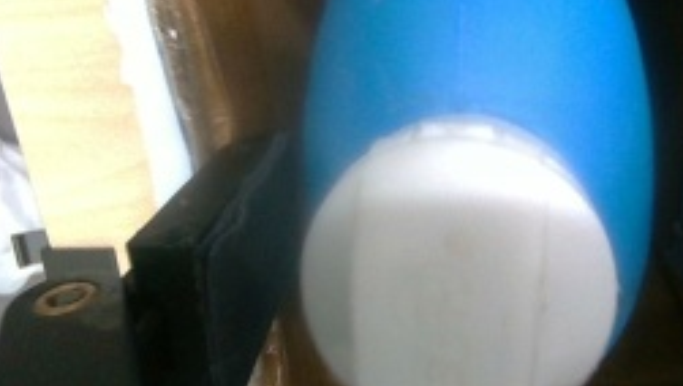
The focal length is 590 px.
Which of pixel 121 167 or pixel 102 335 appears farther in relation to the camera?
pixel 121 167

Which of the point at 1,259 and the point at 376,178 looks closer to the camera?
the point at 376,178

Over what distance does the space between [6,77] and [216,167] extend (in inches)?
11.55

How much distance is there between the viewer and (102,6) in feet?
0.965

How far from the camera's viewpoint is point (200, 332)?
7.1cm

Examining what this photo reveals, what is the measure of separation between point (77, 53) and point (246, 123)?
24.4cm

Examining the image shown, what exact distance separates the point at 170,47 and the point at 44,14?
25.2 centimetres

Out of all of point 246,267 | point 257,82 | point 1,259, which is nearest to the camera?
point 246,267

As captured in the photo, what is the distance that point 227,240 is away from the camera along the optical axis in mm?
71

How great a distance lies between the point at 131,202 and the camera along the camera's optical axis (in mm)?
327

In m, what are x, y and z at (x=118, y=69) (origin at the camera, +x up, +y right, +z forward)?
(0.061, -0.107, 0.302)

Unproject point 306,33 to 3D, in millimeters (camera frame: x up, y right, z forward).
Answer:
(36, -8, 133)

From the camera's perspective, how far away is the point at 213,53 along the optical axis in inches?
3.90

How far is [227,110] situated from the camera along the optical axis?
91 mm

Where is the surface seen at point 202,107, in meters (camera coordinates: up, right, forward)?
(0.013, -0.021, 0.093)

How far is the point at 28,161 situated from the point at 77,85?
56 mm

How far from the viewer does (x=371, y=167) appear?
53mm

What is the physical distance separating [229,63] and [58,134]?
0.258 meters

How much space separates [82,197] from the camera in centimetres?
33.6

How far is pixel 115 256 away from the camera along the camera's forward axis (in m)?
0.343

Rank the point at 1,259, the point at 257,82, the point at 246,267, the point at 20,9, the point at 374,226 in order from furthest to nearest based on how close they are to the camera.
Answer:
1. the point at 1,259
2. the point at 20,9
3. the point at 257,82
4. the point at 246,267
5. the point at 374,226

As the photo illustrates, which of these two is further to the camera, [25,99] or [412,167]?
[25,99]

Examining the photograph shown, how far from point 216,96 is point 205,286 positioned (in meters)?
0.036
